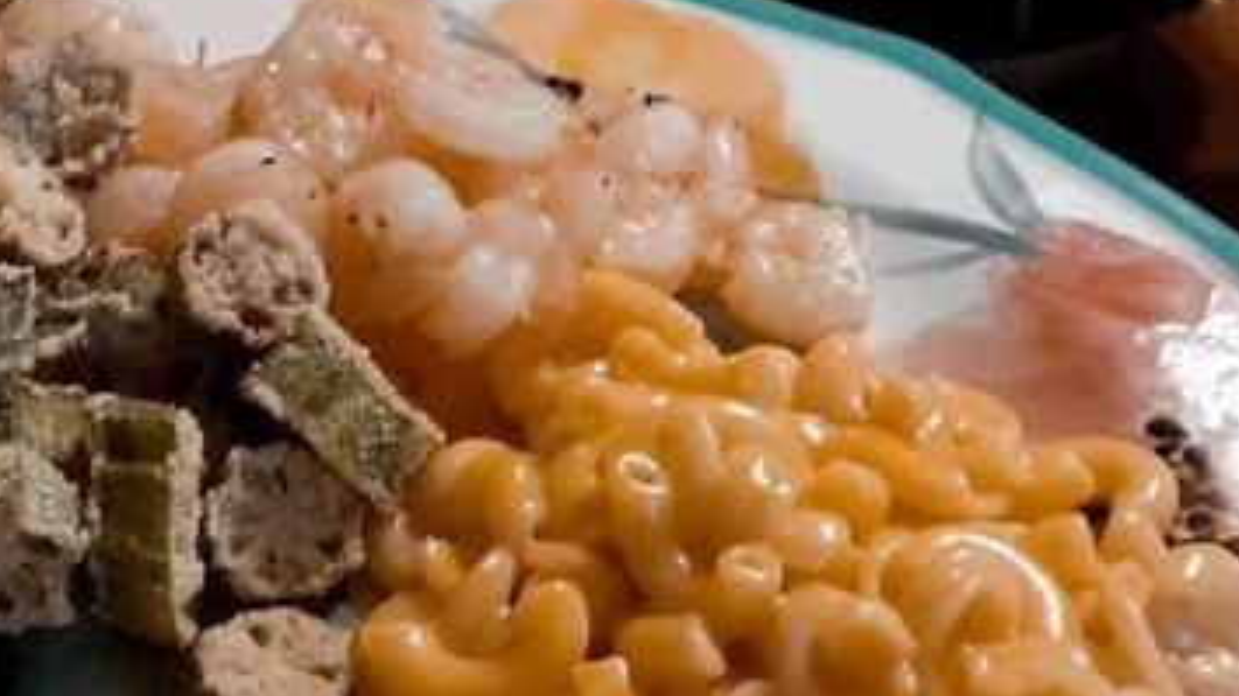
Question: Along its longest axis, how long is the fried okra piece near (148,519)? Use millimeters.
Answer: 28 millimeters

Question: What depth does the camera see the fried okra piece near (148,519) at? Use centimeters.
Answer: 46.6 centimeters

